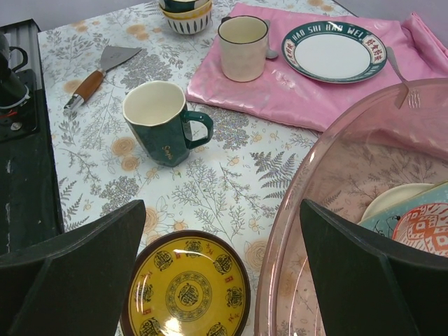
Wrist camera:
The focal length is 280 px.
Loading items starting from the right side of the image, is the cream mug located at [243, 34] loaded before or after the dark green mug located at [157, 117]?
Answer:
before
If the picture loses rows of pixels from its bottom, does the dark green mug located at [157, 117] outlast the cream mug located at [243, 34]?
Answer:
no
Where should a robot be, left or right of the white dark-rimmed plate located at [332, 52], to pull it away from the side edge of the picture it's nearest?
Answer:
left
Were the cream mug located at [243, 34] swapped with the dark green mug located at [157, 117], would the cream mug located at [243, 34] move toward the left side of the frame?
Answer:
yes
